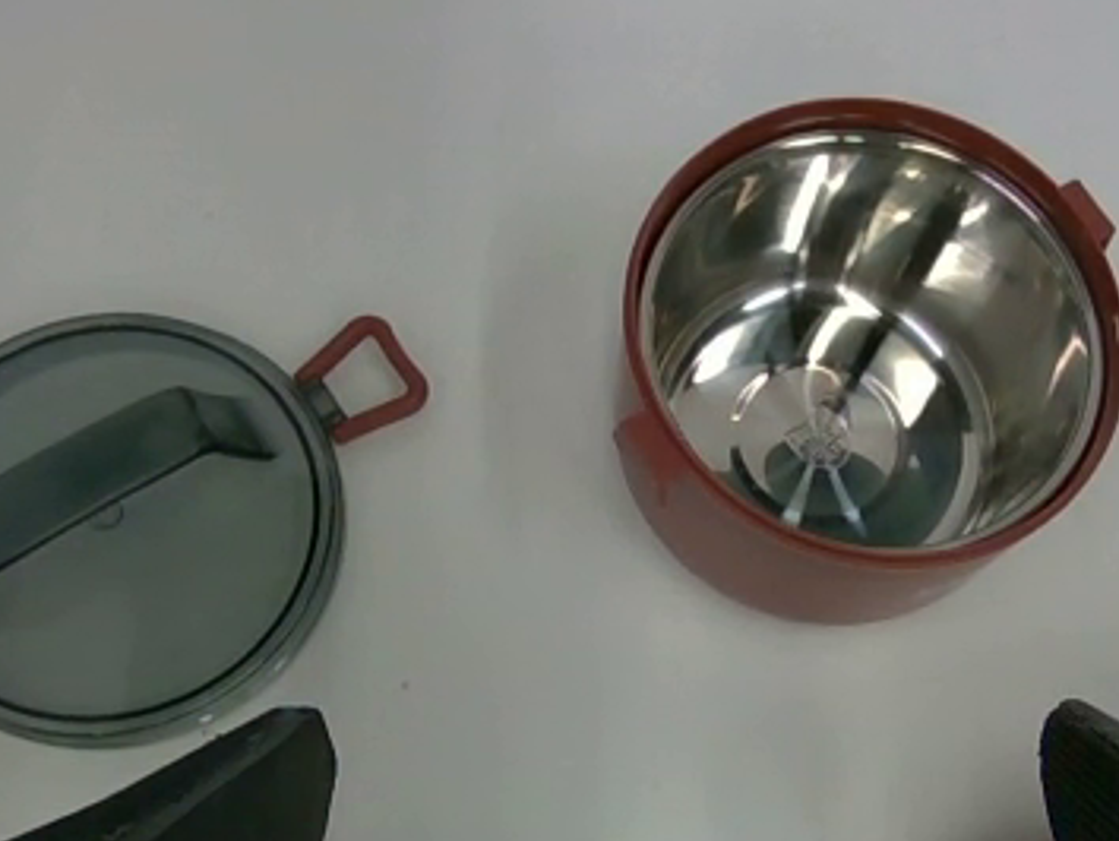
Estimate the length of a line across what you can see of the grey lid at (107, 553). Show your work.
Real size ≈ 14.3 cm
Endpoints: (107, 317), (107, 747)
Size in pixels = 747 - 317 = 430 px
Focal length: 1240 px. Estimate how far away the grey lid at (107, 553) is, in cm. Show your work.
Distance from the camera = focal length × real size / size in pixels = 1240 × 14.3 / 430 = 41.2 cm
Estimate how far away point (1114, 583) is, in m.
0.432
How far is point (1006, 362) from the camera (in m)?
0.403
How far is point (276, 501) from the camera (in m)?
0.397
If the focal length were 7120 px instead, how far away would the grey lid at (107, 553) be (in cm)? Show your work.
Distance from the camera = focal length × real size / size in pixels = 7120 × 14.3 / 430 = 236.8 cm
